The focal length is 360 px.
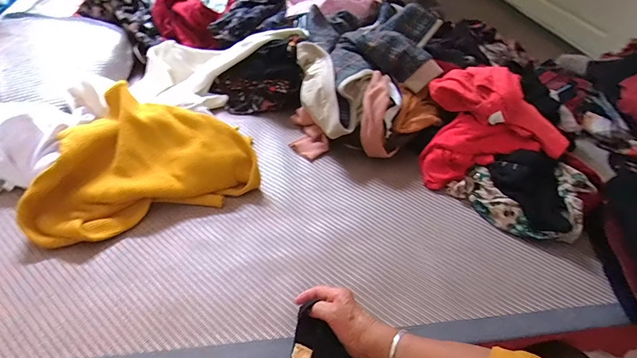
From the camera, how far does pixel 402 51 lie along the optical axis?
0.834m

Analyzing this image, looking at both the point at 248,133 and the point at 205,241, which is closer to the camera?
the point at 205,241

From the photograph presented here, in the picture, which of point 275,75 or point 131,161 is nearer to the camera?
point 131,161

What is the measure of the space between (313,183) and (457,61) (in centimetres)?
51.6

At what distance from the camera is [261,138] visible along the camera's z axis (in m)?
0.879

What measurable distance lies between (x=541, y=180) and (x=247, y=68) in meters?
0.743

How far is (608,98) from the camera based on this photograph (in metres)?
0.915

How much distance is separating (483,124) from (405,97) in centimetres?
18.7

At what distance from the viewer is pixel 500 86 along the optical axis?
73.5 centimetres

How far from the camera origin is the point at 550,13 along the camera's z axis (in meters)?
1.108

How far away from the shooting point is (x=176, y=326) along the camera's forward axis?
54.0cm

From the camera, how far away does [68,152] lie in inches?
24.81

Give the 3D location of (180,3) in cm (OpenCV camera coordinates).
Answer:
(-38.2, -48.6, 99.7)

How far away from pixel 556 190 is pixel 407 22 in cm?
51.2

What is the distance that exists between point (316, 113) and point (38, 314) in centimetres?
61.6

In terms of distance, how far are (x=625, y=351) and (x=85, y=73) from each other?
1.272 metres

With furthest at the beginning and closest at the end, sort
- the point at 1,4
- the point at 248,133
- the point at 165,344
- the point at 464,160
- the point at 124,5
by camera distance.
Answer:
the point at 1,4 > the point at 124,5 > the point at 248,133 > the point at 464,160 > the point at 165,344

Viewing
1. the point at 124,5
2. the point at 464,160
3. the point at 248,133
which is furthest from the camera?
the point at 124,5

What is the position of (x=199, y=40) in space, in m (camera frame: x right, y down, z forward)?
(-0.334, -0.388, 1.006)

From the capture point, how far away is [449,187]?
0.780m

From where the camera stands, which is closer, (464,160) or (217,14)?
(464,160)

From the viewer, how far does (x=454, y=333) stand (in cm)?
56.1

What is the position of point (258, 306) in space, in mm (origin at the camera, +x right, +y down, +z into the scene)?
(-95, 204, 576)
